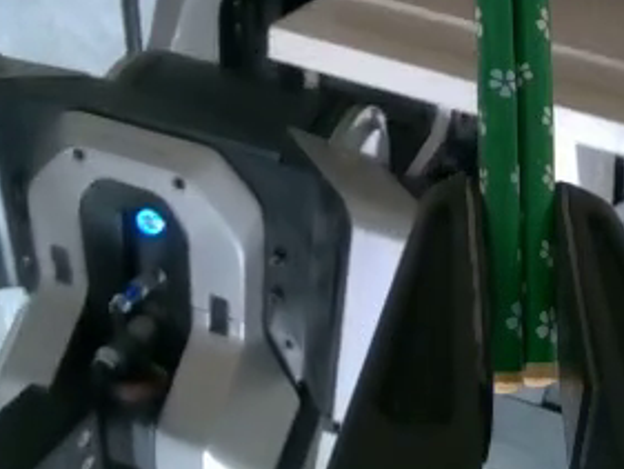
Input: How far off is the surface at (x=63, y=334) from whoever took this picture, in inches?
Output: 17.2 in
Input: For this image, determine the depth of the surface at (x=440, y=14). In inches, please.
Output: 14.5 in
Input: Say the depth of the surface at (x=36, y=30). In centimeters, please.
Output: 122.9 cm
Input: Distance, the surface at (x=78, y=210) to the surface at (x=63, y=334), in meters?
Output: 0.069 m
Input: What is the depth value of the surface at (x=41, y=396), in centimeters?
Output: 42.0 cm
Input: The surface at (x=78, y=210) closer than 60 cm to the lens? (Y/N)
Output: Y
